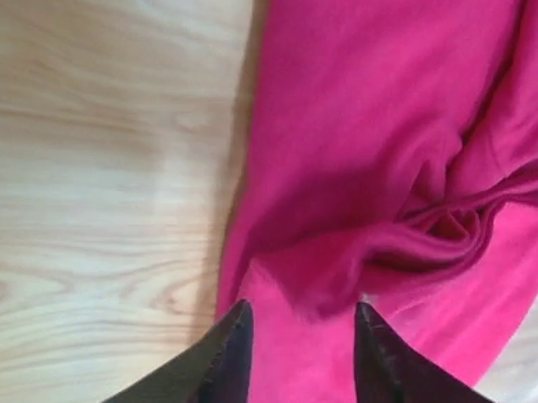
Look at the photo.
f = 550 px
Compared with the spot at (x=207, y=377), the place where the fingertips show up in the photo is higher.
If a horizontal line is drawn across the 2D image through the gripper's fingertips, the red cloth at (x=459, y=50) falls above it.
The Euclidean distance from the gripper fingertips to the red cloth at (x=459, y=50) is 4.0 inches.
